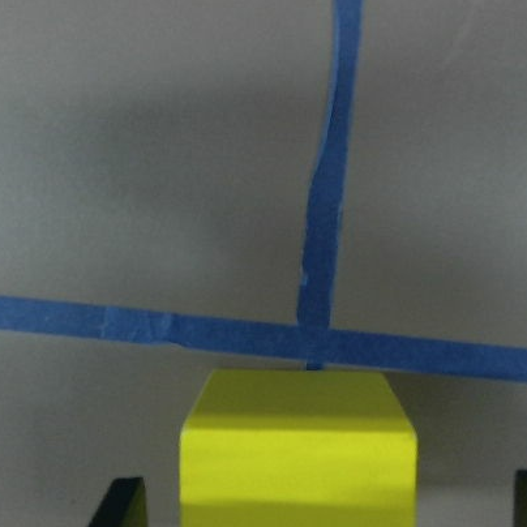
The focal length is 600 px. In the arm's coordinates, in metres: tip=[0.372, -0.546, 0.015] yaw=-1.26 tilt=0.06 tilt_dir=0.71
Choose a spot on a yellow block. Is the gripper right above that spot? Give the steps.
Yellow block: at (299, 470)
Spot straight below the gripper: (325, 488)
Gap right in the picture ≈ -0.007 m
Gap up in the picture ≈ 0.018 m
Picture right, in the arm's axes = (cos(yaw), sin(yaw)) = (cos(-1.26), sin(-1.26)) = (0.306, -0.952)
Picture up, in the arm's axes = (-sin(yaw), cos(yaw)) = (0.952, 0.306)
Move = gap right × picture right + gap up × picture up = -0.007 × (0.306, -0.952) + 0.018 × (0.952, 0.306) = (0.015, 0.012) m
New position = tip + move = (0.372, -0.546) + (0.015, 0.012) = (0.387, -0.534) m
Distance to move = √(0.015² + 0.012²) = 0.019 m
Lined up (within 0.02 m)? 0.019 < 0.02, so yes
